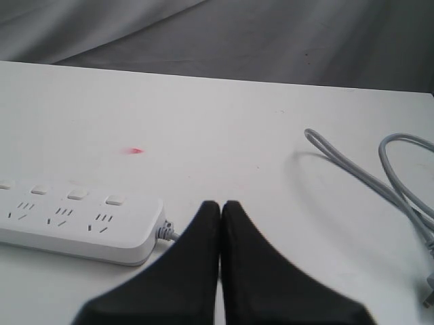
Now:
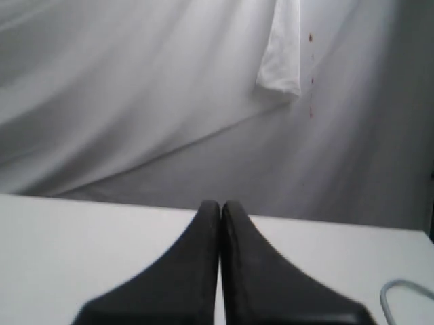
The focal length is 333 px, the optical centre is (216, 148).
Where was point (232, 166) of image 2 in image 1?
[234, 33]
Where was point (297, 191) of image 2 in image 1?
[301, 61]
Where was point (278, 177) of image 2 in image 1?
[282, 44]
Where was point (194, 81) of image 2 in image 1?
out of view
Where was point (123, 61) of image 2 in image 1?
out of view
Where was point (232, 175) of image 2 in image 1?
[234, 43]
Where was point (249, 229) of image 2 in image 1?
on the gripper
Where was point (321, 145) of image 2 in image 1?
[333, 6]
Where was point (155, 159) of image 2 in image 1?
[149, 26]
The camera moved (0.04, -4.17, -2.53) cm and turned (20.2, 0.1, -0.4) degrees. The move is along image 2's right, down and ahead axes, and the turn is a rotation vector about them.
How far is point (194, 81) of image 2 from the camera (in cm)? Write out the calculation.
Same point in image 1: out of view, so can't triangulate
Estimated depth: about 120.2 cm
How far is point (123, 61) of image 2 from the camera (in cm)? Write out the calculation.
Same point in image 1: out of view, so can't triangulate
Estimated depth: about 120.2 cm
